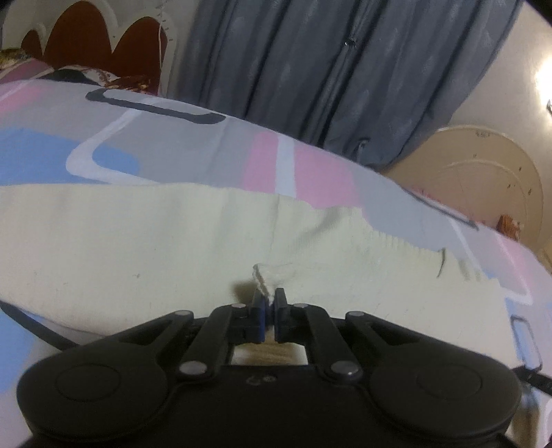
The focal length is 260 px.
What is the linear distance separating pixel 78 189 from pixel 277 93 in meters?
1.079

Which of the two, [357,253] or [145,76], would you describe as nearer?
[357,253]

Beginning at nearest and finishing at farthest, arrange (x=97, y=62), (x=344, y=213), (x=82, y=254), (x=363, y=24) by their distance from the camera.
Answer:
(x=82, y=254) < (x=344, y=213) < (x=363, y=24) < (x=97, y=62)

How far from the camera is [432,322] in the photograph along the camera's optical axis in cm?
19.2

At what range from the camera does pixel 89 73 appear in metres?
0.739

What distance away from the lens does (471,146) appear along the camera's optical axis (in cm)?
106.6

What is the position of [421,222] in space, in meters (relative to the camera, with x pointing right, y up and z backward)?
(0.226, 0.016, -0.337)

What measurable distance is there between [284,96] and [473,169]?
117.5 centimetres

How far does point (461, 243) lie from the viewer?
1.135 feet

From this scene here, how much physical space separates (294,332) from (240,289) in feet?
0.214

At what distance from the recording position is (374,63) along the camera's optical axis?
881mm

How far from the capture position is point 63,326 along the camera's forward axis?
0.106 meters

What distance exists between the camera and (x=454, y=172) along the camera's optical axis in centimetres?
118.2

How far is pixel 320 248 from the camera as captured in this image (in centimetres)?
21.5

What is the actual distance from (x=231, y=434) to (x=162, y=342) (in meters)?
0.043

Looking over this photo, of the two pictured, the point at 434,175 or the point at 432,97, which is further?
the point at 434,175

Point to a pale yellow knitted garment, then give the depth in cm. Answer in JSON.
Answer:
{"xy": [166, 241], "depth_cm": 17.7}

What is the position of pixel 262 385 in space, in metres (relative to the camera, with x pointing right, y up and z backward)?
(-0.002, -0.037, -0.055)
